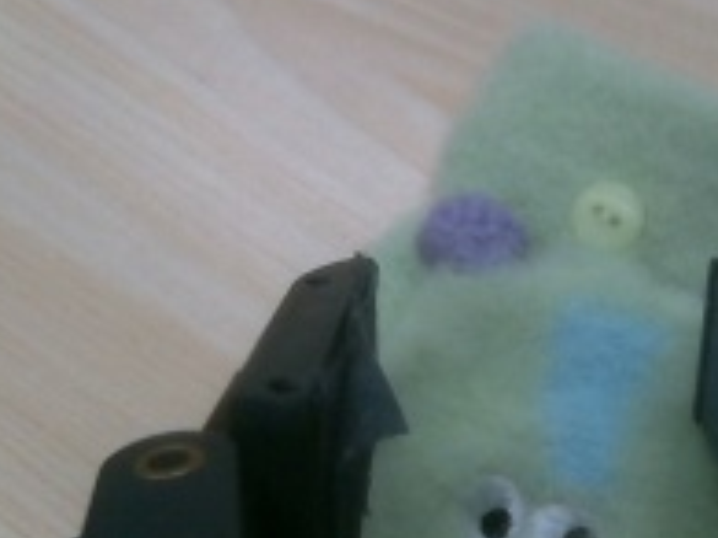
[request] Please report the distance between the lens and the spot at (690, 130). Round it.
[reply] 5 inches
[request] which is deeper the spot at (255, 112) or the spot at (311, 418)
[1] the spot at (255, 112)
[2] the spot at (311, 418)
[reply] [1]
[request] So how far is the spot at (690, 130) from the spot at (90, 337)?
[1] 5 inches
[2] 2 inches
[3] 3 inches
[reply] [1]
[request] distance the spot at (75, 414) and the spot at (311, 418)
Round it.
[reply] 4 inches
[request] How far away does the spot at (75, 414) sit from the point where this was shot?
[1] 3 inches
[2] 6 inches
[reply] [2]
[request] Tell me the distance between the camera and the spot at (90, 337).
[1] 3 inches
[2] 2 inches
[3] 6 inches
[4] 1 inch
[reply] [3]
